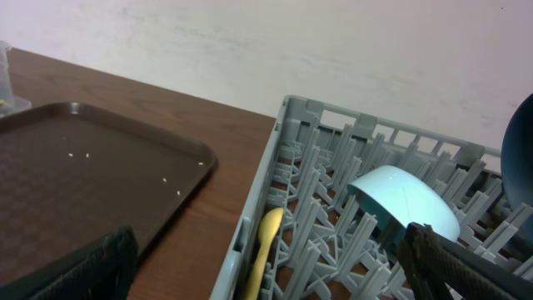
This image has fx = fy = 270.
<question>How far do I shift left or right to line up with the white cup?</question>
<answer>Right by 12 centimeters</answer>
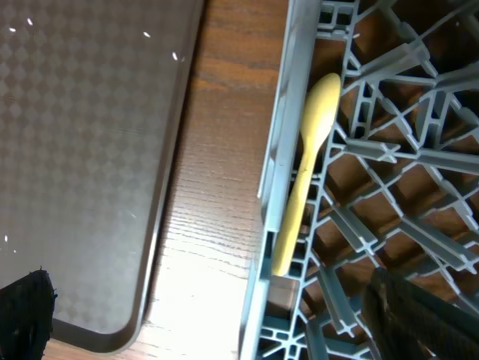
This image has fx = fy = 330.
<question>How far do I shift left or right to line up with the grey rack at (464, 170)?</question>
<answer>Right by 18 centimeters</answer>
